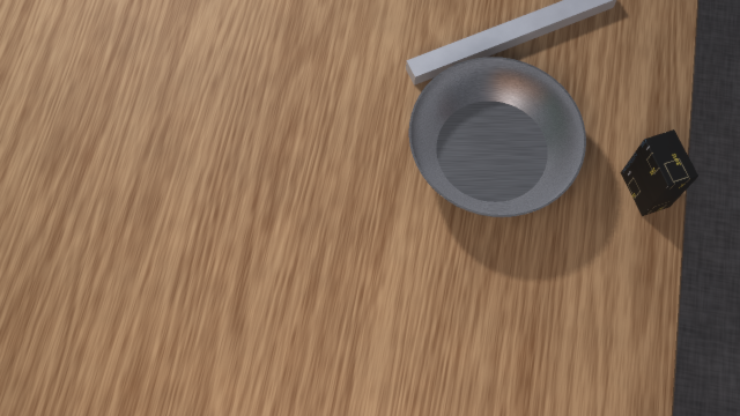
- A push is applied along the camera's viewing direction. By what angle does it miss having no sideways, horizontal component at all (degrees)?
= 21
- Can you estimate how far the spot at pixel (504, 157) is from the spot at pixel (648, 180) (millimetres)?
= 142
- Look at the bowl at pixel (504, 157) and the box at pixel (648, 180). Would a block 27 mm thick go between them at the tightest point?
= yes
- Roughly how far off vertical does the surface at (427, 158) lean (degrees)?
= 42
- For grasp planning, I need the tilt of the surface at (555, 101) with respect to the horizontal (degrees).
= 56
